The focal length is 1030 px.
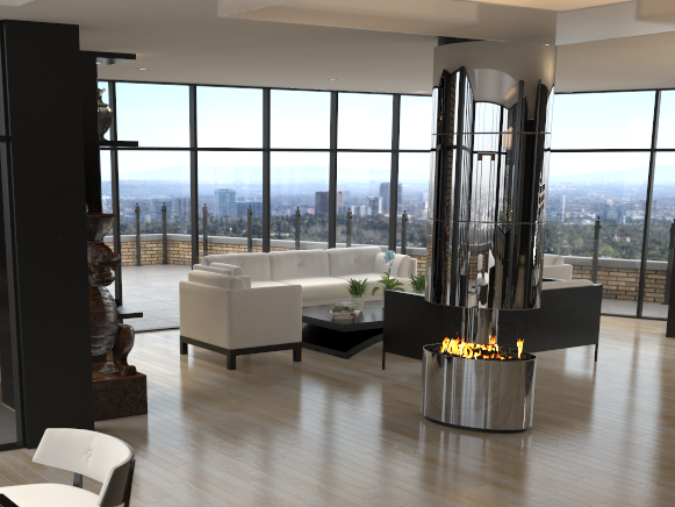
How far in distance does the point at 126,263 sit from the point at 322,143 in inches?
118

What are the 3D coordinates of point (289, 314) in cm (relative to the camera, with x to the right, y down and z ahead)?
(-45, 58, 982)

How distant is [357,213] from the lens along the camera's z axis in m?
13.4

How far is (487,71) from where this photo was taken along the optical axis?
716 cm

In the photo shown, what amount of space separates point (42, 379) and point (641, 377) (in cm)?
545

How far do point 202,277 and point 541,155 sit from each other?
154 inches

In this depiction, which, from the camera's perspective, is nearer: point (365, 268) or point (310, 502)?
point (310, 502)

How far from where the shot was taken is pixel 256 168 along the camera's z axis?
1240 centimetres

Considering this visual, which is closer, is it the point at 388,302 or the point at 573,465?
the point at 573,465

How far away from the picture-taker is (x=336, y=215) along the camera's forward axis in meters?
13.2

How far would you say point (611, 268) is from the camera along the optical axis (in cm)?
1328

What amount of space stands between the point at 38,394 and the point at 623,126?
28.8 feet

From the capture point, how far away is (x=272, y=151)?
493 inches

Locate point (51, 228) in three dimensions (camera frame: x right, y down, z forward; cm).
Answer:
(-187, -17, 670)

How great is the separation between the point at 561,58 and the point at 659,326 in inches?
181

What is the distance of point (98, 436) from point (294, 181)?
8360mm

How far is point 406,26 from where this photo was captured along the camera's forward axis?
4.41 feet

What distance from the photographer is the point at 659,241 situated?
12964mm

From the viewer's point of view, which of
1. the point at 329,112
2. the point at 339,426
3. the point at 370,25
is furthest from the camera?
the point at 329,112

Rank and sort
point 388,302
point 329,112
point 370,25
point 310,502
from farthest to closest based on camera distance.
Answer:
point 329,112
point 388,302
point 310,502
point 370,25

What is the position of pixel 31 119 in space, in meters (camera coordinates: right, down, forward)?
(-1.94, -0.85, 6.58)

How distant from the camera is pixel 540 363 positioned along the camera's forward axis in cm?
1003

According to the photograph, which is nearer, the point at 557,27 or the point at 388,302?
the point at 557,27
